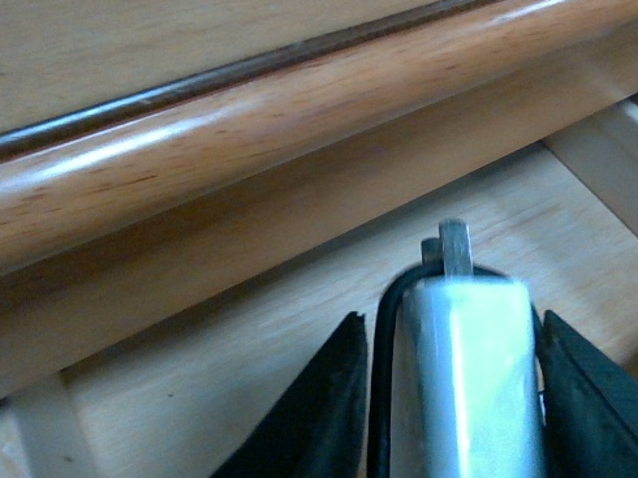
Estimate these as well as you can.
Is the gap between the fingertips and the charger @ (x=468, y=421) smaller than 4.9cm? yes
